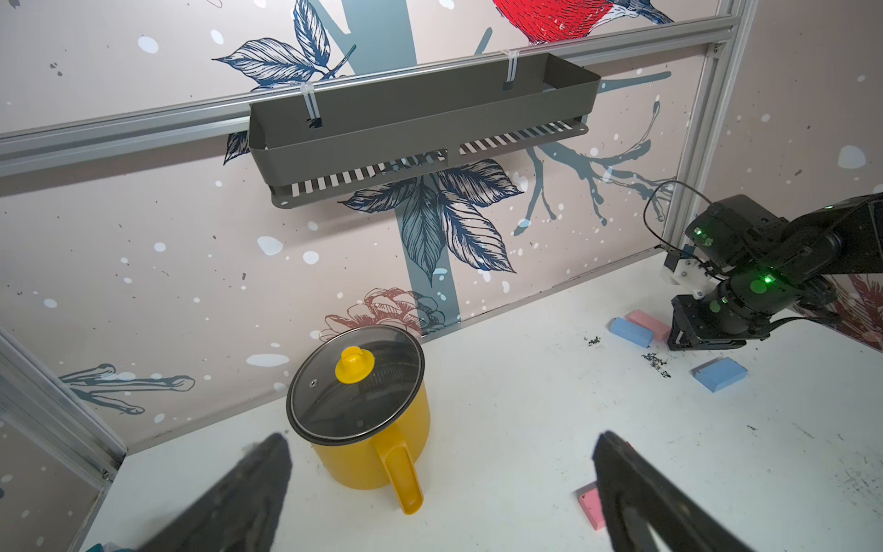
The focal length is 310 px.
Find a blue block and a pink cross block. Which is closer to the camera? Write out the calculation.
Blue block: at (725, 372), depth ~ 44.6 cm
Pink cross block: at (587, 497), depth ~ 34.9 cm
Depths: 34.9 < 44.6
Closer to the camera: pink cross block
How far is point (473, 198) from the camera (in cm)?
56.7
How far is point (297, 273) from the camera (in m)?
0.510
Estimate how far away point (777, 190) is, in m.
0.560
